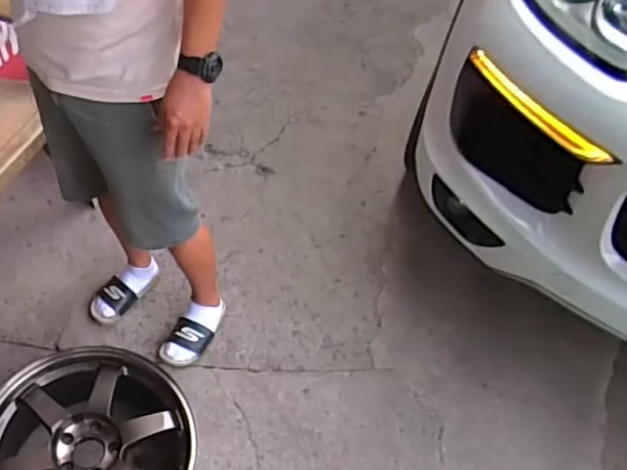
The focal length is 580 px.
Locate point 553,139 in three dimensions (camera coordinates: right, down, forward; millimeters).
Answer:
(458, -180, 1353)

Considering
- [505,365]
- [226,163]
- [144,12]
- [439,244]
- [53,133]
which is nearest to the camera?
[144,12]

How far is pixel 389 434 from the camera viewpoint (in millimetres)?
1587

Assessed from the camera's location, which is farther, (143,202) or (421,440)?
(421,440)

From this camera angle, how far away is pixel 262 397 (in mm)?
1584

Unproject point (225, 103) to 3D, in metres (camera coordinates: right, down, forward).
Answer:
(-0.373, -0.522, 2.399)

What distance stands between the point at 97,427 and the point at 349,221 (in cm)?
117.9

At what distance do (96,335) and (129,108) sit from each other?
2.640 ft

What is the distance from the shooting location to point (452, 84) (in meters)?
1.537

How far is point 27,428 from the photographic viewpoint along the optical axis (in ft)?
4.204

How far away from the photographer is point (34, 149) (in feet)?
4.993

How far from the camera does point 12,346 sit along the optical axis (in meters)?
1.539

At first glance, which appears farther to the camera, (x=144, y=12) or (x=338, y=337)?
(x=338, y=337)

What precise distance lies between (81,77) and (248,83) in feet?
5.185

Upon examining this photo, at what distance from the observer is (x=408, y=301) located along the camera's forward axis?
1.883 m

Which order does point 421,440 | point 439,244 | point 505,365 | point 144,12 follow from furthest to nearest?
point 439,244 → point 505,365 → point 421,440 → point 144,12

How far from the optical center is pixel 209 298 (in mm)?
1617

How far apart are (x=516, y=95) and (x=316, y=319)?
0.786 metres

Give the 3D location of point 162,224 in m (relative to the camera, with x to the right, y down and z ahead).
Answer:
(-0.347, -0.025, 1.295)

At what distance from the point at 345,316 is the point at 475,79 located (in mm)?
739

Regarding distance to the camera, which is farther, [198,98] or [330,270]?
[330,270]

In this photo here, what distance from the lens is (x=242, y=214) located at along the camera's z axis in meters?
2.062

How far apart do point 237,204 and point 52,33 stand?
113.7 cm
